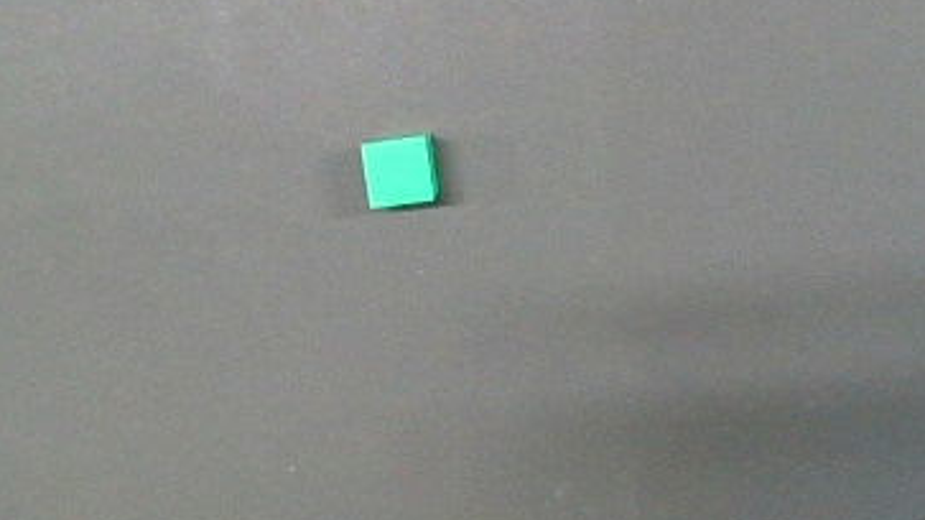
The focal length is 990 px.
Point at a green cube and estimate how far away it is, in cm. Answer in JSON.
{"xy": [398, 164], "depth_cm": 52.9}
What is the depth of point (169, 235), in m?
0.568
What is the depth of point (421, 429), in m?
0.585
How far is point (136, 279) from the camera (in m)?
0.571
